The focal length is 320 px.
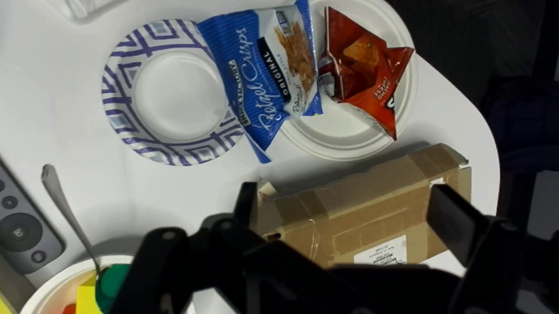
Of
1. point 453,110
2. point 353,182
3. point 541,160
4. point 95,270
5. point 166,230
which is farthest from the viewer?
point 541,160

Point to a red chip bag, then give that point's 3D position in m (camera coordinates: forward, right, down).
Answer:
(367, 74), at (0.362, 0.098, -0.095)

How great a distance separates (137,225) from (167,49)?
197 mm

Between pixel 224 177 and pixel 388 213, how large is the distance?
0.647 ft

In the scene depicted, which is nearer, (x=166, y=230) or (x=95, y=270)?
(x=166, y=230)

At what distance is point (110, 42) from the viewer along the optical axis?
33.7 cm

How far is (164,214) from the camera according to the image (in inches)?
14.41

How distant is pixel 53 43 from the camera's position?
322 mm

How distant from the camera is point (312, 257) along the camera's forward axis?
35.2cm

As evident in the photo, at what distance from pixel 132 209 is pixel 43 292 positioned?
105 millimetres

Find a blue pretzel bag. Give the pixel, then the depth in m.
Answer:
[262, 69], 0.310 m

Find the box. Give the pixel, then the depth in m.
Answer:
(375, 205), 0.361 m

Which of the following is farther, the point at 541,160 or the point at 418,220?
the point at 541,160

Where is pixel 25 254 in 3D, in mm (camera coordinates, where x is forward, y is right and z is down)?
(321, -256, 97)

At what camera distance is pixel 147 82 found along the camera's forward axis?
1.140 feet

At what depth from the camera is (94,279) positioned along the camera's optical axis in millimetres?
307

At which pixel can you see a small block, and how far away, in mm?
(266,192), 371 mm

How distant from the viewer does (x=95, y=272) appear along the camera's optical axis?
31.2 centimetres

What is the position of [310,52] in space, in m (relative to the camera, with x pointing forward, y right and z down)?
(0.369, 0.034, -0.121)

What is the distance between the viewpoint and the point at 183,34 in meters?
0.334

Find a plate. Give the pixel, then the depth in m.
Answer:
(340, 150), 0.408 m
